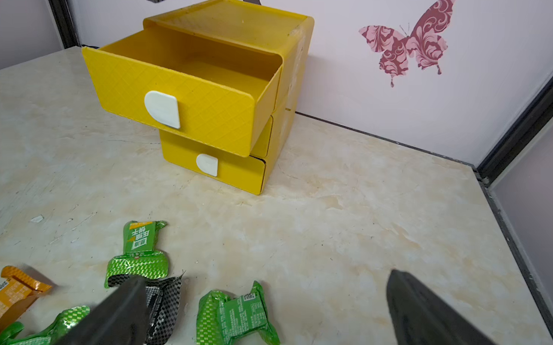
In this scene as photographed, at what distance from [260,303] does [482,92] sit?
23.52 inches

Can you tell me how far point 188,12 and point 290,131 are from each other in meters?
0.304

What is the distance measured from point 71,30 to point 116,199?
68.2 centimetres

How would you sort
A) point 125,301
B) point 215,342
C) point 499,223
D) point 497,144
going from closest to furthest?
point 125,301
point 215,342
point 499,223
point 497,144

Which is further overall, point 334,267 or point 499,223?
point 499,223

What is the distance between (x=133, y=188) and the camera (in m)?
0.396

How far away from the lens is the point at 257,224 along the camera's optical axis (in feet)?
1.276

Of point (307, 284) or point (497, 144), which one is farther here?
point (497, 144)

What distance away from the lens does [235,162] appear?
1.264 feet

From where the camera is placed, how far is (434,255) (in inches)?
15.89

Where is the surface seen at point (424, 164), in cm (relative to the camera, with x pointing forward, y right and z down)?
(56.1, 32.3, -1.9)

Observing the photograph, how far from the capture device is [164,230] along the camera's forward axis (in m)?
0.357

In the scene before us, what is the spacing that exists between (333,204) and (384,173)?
153 mm

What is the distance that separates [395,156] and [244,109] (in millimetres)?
450

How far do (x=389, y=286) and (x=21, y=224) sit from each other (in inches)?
17.38

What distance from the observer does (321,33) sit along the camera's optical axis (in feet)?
1.832

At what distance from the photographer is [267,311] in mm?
297

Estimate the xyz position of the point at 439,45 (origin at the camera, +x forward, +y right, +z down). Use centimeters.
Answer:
(50.9, 33.8, -24.7)

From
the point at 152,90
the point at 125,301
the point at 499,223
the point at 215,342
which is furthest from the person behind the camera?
the point at 499,223

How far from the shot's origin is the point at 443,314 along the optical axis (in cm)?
7.8

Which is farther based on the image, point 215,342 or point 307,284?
point 307,284

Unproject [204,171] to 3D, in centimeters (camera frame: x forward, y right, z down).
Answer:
(41.1, -11.9, -0.3)

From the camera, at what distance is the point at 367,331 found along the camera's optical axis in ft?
1.041
